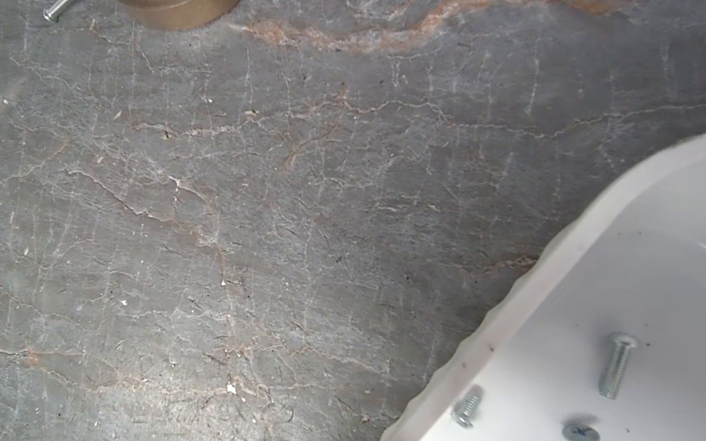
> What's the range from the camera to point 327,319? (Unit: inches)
Approximately 7.7 in
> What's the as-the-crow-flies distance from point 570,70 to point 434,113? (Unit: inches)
Approximately 2.2 in
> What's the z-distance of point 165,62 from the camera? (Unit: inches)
Approximately 8.6 in
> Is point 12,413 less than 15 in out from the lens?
Yes
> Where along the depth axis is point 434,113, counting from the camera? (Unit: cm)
Approximately 20.2 cm
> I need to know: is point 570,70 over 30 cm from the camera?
No
